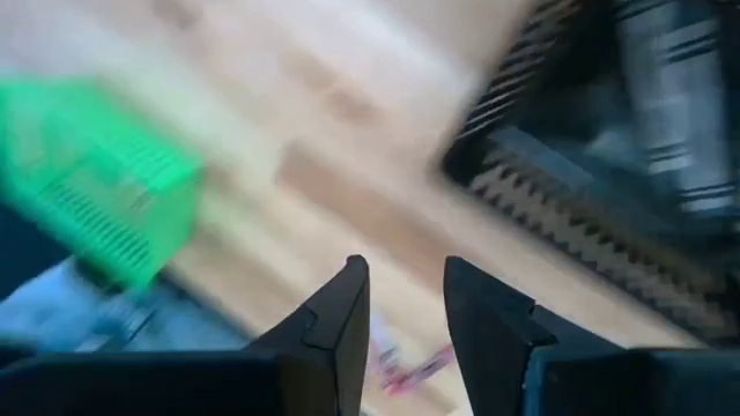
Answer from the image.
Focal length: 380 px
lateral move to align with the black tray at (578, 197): 8.9 cm to the right
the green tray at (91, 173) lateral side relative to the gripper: left
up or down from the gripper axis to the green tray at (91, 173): down
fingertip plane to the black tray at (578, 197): 7.9 cm
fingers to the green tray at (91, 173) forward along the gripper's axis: 22.8 cm
